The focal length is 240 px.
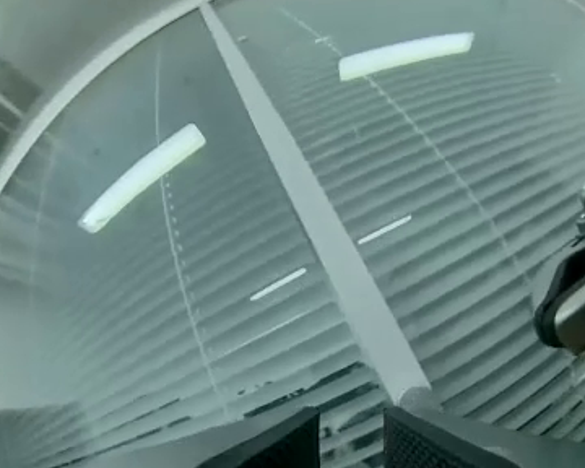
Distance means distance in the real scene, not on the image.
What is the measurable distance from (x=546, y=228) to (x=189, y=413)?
0.473 meters

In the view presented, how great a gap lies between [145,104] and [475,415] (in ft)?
2.545

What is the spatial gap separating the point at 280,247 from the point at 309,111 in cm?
22.0

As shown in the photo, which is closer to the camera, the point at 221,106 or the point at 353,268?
the point at 353,268

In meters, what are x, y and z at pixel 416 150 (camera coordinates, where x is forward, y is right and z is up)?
(0.284, 0.150, 0.111)

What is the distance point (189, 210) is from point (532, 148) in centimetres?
47.8

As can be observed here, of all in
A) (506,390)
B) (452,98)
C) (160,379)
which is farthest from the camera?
(452,98)

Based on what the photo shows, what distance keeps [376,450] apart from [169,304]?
286 mm

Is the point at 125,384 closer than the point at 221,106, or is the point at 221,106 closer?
the point at 125,384

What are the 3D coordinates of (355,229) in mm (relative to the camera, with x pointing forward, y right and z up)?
(260, 66, 6)

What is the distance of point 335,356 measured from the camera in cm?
20.8

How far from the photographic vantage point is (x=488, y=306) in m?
0.185

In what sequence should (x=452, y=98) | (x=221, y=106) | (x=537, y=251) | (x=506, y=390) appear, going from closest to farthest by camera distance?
(x=506, y=390)
(x=537, y=251)
(x=452, y=98)
(x=221, y=106)

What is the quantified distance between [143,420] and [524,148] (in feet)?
2.026

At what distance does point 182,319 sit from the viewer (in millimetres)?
279

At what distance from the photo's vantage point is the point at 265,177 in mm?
318

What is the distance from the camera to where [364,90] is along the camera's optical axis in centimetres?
35.5

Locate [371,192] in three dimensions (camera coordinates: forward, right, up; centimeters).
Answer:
(27.5, 8.8, 5.0)

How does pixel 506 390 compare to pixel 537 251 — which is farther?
pixel 537 251

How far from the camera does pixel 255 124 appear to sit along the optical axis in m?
0.320

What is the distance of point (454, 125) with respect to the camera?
0.287 meters

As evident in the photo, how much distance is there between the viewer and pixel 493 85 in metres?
0.306

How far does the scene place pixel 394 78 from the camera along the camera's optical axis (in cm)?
35.3
